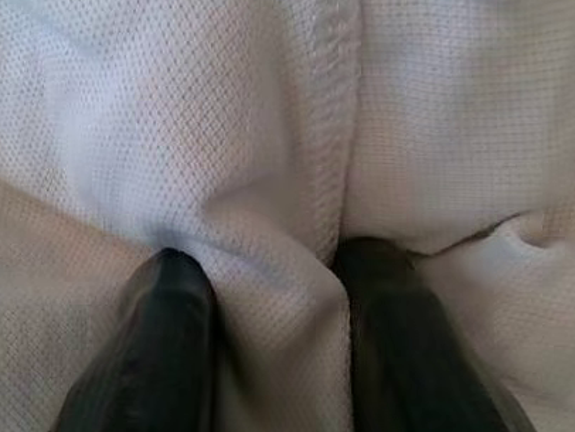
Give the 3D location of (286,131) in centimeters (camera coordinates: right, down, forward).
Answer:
(0.0, -1.1, 7.7)

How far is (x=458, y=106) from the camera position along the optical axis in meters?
0.080

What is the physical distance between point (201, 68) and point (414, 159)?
0.110 ft

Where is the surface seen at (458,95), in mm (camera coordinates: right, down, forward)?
(22, -16, 79)

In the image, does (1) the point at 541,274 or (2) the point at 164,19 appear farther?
(1) the point at 541,274

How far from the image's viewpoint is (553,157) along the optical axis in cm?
8.6

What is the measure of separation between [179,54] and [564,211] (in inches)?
2.44

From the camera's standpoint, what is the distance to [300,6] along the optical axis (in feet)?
0.232

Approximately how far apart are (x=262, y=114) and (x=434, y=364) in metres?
0.036

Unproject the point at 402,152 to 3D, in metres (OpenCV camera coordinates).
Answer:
(0.016, -0.009, 0.083)

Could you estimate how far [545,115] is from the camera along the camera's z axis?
0.273ft

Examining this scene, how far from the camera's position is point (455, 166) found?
0.084 m

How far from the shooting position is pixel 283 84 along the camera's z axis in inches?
2.91

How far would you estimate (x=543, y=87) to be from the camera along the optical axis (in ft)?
0.269

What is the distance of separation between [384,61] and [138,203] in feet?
0.123

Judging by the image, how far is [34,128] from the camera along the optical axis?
0.273 ft

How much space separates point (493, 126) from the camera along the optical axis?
0.082 meters

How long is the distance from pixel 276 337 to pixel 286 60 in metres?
0.035

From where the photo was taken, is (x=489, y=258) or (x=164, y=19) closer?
(x=164, y=19)
